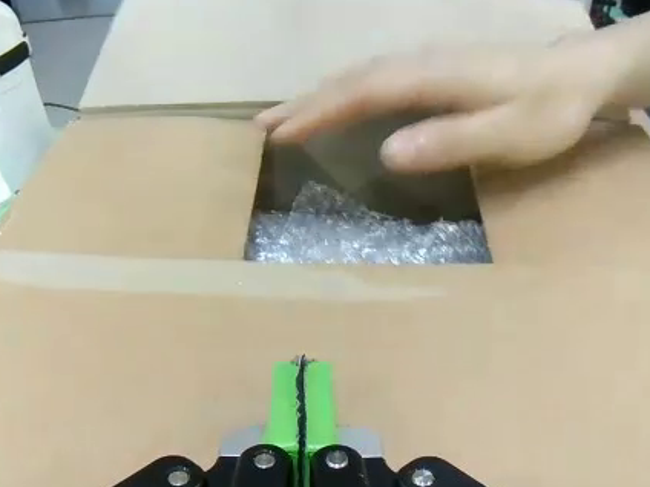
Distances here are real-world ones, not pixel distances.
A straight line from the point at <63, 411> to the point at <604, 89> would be 262 millimeters long.
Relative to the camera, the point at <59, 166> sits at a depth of 266 millimeters.
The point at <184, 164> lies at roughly 267 millimeters from the camera.
